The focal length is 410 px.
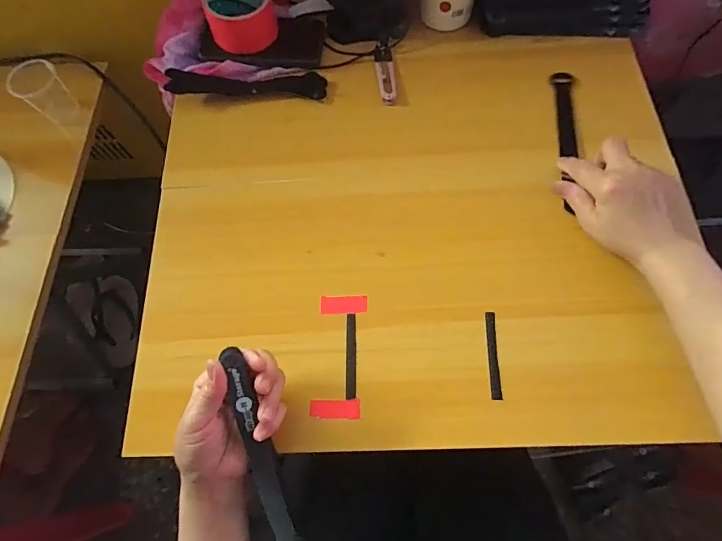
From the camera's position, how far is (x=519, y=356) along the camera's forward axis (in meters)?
0.399

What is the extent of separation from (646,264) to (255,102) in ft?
1.573

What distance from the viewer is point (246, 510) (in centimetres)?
36.4

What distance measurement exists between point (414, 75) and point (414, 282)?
283 mm

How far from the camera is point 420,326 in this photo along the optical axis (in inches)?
16.46

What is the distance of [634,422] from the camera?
1.168ft

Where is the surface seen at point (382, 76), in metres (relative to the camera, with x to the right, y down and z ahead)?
(0.027, -0.250, 0.525)

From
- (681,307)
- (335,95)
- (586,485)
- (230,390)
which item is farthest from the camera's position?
(586,485)

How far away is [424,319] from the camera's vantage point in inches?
16.54

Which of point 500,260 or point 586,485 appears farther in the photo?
point 586,485

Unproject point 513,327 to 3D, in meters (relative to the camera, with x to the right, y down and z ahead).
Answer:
(0.152, 0.057, 0.408)

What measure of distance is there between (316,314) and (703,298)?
34.6cm

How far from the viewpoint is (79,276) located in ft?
3.287

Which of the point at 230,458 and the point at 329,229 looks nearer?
the point at 230,458

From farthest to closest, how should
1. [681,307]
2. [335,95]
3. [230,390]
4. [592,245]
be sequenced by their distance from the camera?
[335,95] → [592,245] → [681,307] → [230,390]

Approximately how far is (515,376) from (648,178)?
0.228 meters

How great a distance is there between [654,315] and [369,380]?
0.886ft

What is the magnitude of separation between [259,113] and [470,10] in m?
0.307

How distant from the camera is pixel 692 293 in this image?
0.358 metres

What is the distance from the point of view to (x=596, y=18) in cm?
55.5

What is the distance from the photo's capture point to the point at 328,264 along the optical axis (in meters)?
0.440

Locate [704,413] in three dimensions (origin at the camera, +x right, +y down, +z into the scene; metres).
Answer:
(0.284, 0.119, 0.340)
